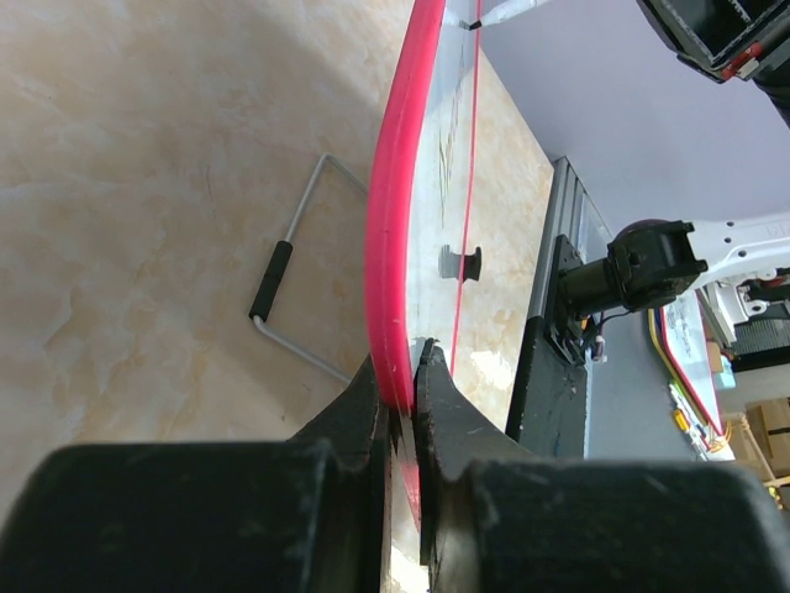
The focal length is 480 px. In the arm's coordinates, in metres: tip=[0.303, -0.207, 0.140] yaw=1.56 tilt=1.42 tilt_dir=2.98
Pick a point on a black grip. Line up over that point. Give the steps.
Black grip: pixel (275, 271)
Spot straight below the gripper: (217, 423)
Gap right in the picture ≈ 0.015 m
Gap up in the picture ≈ 0.088 m
Picture right, in the arm's axes = (cos(yaw), sin(yaw)) = (cos(1.56), sin(1.56)) = (0.011, 1.000)
Picture up, in the arm's axes = (-sin(yaw), cos(yaw)) = (-1.000, 0.011)
Move = gap right × picture right + gap up × picture up = 0.015 × (0.011, 1.000) + 0.088 × (-1.000, 0.011) = (-0.088, 0.016) m
New position = tip + move = (0.303, -0.207) + (-0.088, 0.016) = (0.215, -0.191) m
Length of the move = √((-0.088)² + 0.016²) = 0.089 m
Lined up already (within 0.02 m)? 0.089 ≥ 0.02, so no
